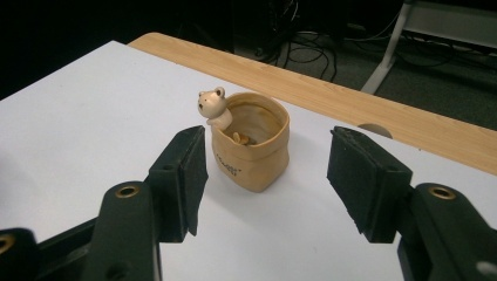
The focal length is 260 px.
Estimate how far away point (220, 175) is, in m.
0.293
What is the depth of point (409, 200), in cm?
7.2
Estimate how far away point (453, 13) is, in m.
1.205
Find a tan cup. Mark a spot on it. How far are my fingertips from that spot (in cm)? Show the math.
Where the fingertips would meet: pixel (268, 155), depth: about 11.2 cm
Tan cup: pixel (252, 162), depth: about 23.0 cm
Forward = object depth - fingertip depth = 23.0 - 11.2 = 11.8 cm
Right of the fingertips: about -0.5 cm
Down from the fingertips: about 1.3 cm
Total distance = sqrt(forward^2 + right^2 + down^2) = sqrt(11.8^2 + (-0.5)^2 + 1.3^2) = 11.9 cm
